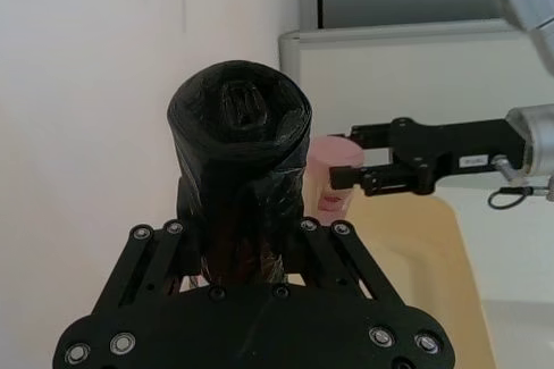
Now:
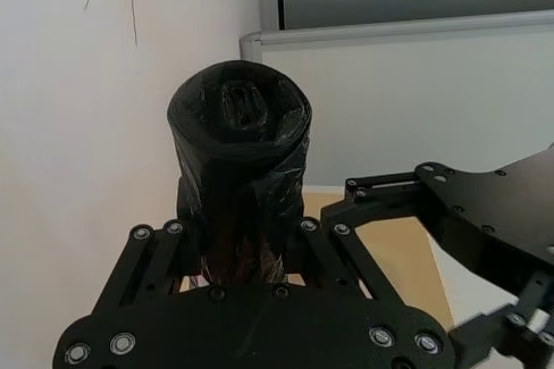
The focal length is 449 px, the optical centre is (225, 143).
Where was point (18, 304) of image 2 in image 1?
[78, 255]
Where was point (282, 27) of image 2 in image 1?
[320, 26]
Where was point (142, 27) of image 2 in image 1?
[189, 20]
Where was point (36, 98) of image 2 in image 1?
[100, 76]
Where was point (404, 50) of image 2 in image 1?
[443, 51]
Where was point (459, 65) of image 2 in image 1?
[499, 67]
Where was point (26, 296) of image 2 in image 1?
[85, 250]
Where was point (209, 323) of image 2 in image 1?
on the gripper
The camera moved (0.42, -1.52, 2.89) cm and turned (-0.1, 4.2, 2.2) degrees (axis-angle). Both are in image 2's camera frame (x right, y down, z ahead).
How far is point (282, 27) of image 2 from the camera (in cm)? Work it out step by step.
Match in image 1: (320, 26)
Lens distortion: small
Without the rotation = (320, 26) rotated by (0.1, -4.2, -2.2) degrees = (282, 24)
Parallax in y = 24 - 27 = -3 px, too small to triangulate
Estimated depth ≈ 137.0 cm
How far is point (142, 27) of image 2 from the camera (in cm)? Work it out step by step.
Match in image 1: (189, 20)
Lens distortion: small
Without the rotation = (189, 20) rotated by (0.1, -4.2, -2.2) degrees = (151, 20)
Parallax in x = 151 - 142 = 9 px, too small to triangulate
Estimated depth ≈ 42.5 cm
